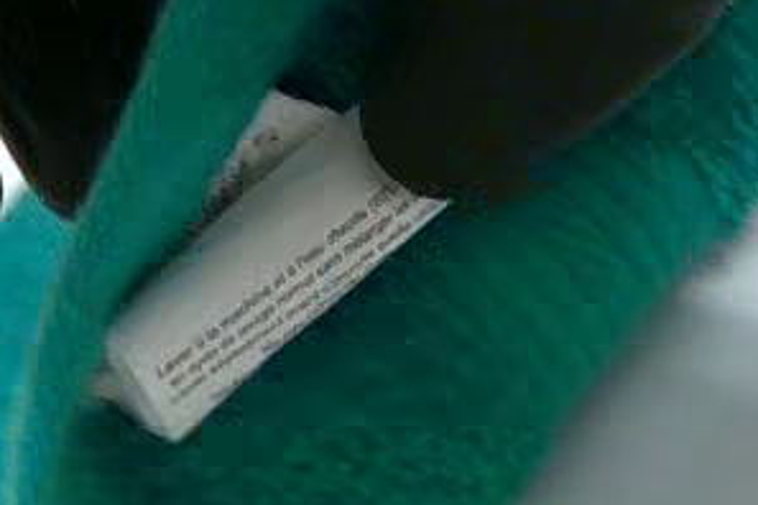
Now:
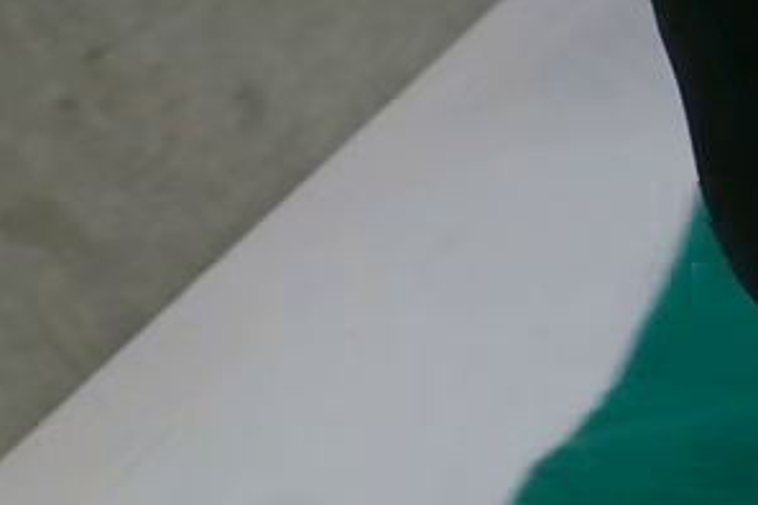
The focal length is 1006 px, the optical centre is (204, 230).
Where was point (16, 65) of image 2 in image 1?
out of view
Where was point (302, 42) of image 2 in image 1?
out of view
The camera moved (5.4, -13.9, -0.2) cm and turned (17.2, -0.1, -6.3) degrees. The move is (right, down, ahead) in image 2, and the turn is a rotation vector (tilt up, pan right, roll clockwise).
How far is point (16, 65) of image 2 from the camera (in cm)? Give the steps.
In image 1: out of view, so can't triangulate
Depth: about 66.5 cm
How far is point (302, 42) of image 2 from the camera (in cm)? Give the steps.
In image 1: out of view, so can't triangulate
Depth: about 75.8 cm
